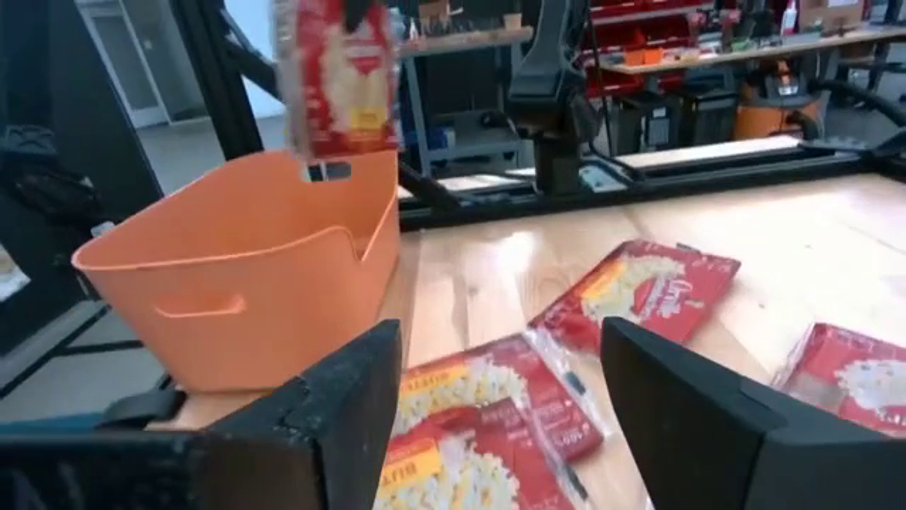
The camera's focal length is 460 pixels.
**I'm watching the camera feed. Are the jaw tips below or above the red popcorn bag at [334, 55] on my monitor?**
Below.

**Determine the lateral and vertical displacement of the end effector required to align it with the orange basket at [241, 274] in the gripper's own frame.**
Left 5.3in, down 1.8in.

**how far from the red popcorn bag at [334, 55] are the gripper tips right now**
Roughly 9.3in.

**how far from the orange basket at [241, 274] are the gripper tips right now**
Roughly 8.0in.

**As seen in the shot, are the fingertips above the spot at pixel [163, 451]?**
Yes.

